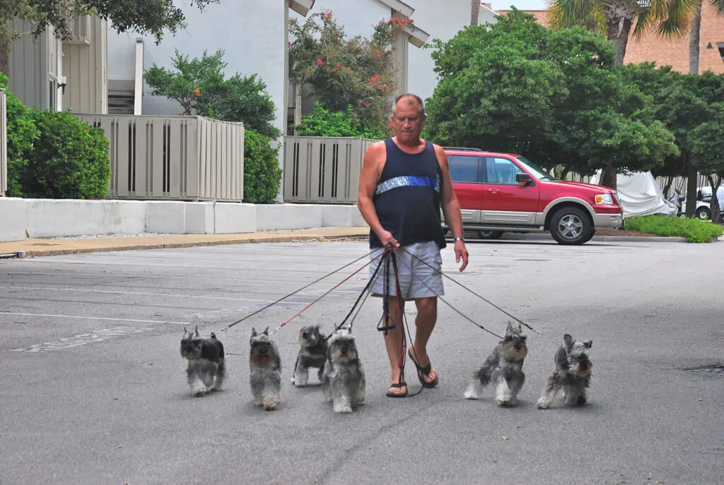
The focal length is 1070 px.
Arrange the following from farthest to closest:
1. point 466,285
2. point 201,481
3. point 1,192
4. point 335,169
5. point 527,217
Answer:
point 335,169 > point 527,217 > point 1,192 > point 466,285 > point 201,481

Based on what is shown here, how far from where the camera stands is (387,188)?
6.66 meters

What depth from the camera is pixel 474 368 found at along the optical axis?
776 centimetres

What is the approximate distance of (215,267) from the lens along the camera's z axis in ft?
51.5

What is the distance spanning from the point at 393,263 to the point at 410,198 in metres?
0.42

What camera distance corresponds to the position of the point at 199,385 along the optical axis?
661 cm

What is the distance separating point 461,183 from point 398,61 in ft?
52.0

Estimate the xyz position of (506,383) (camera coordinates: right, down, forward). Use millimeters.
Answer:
(856, 837, 6328)

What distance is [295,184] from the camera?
30.1 m

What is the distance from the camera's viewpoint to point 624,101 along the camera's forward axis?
1222 inches

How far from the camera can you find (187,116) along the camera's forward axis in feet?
79.8

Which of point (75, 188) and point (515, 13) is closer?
point (75, 188)

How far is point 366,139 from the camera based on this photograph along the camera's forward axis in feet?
99.3

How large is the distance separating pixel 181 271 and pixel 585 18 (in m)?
27.8

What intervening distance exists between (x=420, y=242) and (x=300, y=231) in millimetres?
20021

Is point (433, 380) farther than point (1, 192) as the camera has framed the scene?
No

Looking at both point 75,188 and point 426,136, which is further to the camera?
point 426,136

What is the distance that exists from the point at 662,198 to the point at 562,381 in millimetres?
40989

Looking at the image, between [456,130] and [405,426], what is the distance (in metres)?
24.0

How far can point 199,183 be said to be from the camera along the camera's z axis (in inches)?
925

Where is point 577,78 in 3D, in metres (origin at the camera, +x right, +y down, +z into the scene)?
(5.93, -4.52, 29.44)

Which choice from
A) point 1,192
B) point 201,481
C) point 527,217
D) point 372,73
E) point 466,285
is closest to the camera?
point 201,481

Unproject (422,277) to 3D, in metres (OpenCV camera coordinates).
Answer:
(0.38, 0.22, 6.67)
